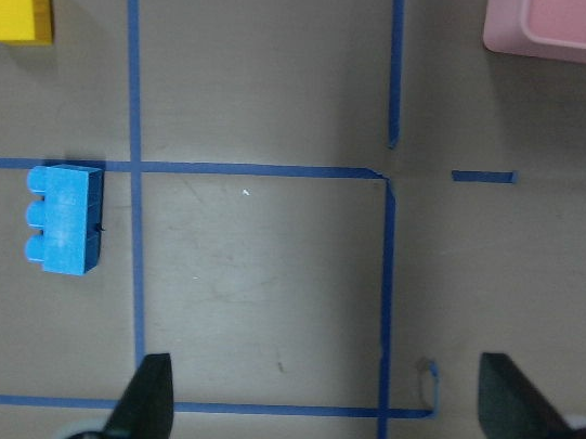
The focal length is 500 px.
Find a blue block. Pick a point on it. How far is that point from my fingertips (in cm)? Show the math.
Where the fingertips would meet: pixel (328, 361), depth ≈ 16.0 cm
Blue block: pixel (66, 217), depth ≈ 44.7 cm
Forward = object depth - fingertip depth = 44.7 - 16.0 = 28.7 cm
Right of the fingertips ≈ -21.1 cm
Down from the fingertips ≈ -2.5 cm
Distance = √(forward² + right² + down²) = √(28.7² + (-21.1)² + (-2.5)²) = 35.7 cm
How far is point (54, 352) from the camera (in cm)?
49.5
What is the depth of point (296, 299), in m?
0.486
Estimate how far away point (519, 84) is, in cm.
46.1
